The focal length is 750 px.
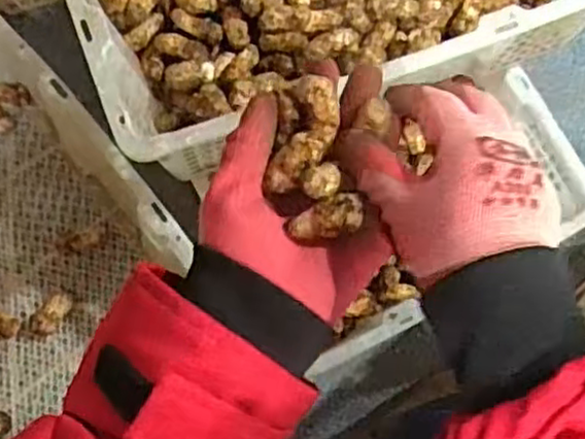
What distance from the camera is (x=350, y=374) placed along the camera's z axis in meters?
0.84

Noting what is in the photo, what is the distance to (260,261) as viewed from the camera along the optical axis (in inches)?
14.53

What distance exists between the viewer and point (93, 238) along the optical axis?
84.5 centimetres

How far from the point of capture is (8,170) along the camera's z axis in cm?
88.3

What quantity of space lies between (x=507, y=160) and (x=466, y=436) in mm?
124

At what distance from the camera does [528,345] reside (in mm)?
309

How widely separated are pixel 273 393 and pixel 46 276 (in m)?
0.58

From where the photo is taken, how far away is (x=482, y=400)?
1.022 feet

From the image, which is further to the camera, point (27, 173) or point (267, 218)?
point (27, 173)

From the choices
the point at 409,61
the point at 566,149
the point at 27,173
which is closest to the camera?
the point at 409,61

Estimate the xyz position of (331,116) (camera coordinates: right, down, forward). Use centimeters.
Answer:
(2.0, -5.3, 38.5)

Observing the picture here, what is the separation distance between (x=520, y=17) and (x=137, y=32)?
336 mm

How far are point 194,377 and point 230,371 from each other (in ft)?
0.05

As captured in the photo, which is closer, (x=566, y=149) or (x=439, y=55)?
(x=439, y=55)

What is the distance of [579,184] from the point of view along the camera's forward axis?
738mm

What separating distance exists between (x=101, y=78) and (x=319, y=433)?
461 millimetres

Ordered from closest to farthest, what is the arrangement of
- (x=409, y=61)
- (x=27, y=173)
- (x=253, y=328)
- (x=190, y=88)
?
(x=253, y=328) < (x=409, y=61) < (x=190, y=88) < (x=27, y=173)

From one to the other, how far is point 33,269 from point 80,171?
127 millimetres

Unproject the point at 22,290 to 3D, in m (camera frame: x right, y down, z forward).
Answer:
(-0.306, 0.080, 0.850)

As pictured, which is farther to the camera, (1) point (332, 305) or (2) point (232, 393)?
(1) point (332, 305)

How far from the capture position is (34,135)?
0.89 m

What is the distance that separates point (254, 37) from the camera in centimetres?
68.7

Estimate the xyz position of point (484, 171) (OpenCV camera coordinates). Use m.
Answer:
(0.086, -0.022, 0.336)
